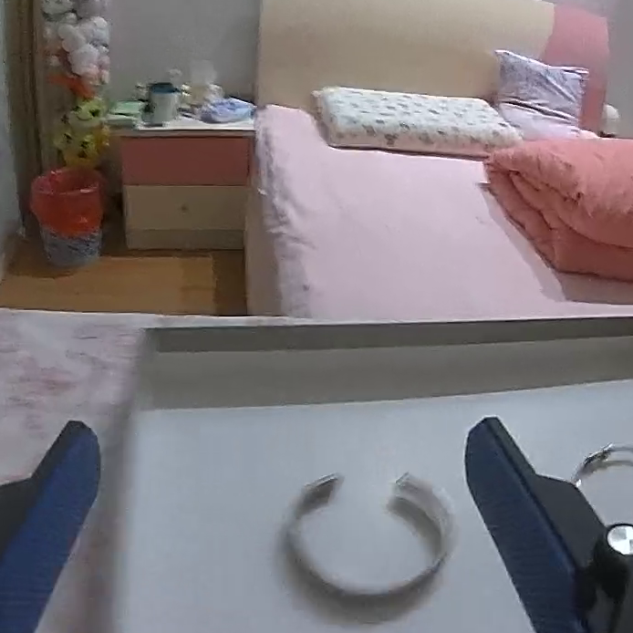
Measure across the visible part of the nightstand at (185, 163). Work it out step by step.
Real size: about 45.5 cm
Edge pixels: (185, 118), (187, 248)
Apparent size = sqrt((187 - 185)^2 + (248 - 118)^2) = 130 px
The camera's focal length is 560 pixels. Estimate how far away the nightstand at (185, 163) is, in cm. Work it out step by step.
Depth = focal length * real size / apparent size = 560 * 45.5 / 130 = 196.0 cm
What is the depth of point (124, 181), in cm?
184.0
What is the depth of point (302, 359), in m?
0.29
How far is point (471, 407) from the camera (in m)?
0.29
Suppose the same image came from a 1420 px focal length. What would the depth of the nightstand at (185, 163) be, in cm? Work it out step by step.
Depth = focal length * real size / apparent size = 1420 * 45.5 / 130 = 497.0 cm
